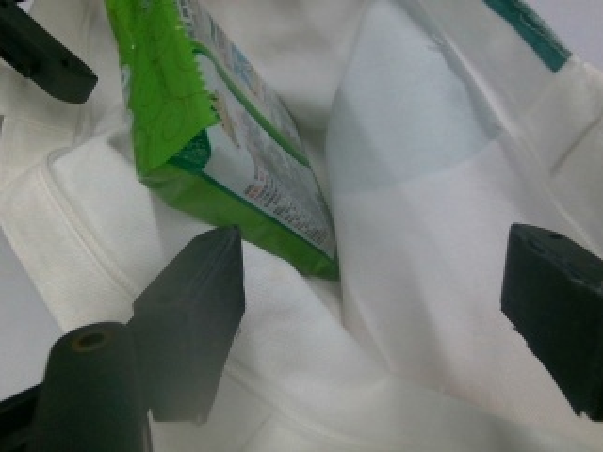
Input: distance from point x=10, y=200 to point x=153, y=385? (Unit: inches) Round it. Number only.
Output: 5
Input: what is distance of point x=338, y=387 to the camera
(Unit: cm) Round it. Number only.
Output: 14
